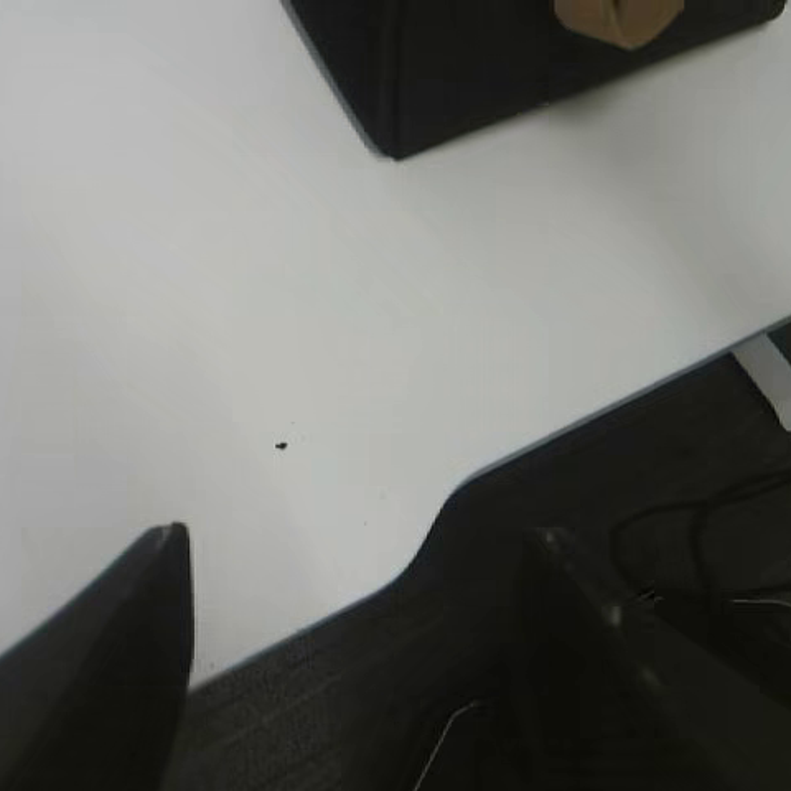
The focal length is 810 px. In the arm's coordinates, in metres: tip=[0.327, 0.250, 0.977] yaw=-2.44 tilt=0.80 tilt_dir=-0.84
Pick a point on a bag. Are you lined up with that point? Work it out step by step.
Bag: pixel (468, 65)
Going straight down, the gripper lands at: (363, 727)
Offset right in the picture ≈ 0.049 m
Offset up in the picture ≈ 0.260 m
Picture right, in the arm's axes = (cos(yaw), sin(yaw)) = (cos(-2.44), sin(-2.44)) = (-0.764, -0.645)
Picture up, in the arm's axes = (-sin(yaw), cos(yaw)) = (0.645, -0.764)
Move = offset right * picture right + offset up * picture up = 0.049 * (-0.764, -0.645) + 0.260 * (0.645, -0.764) = (0.130, -0.230) m
Target = tip + move = (0.327, 0.250) + (0.130, -0.230) = (0.457, 0.020) m
Distance to move = sqrt(0.130^2 + (-0.230)^2) = 0.264 m
Lined up (within 0.02 m)? 0.264 >= 0.02, so no
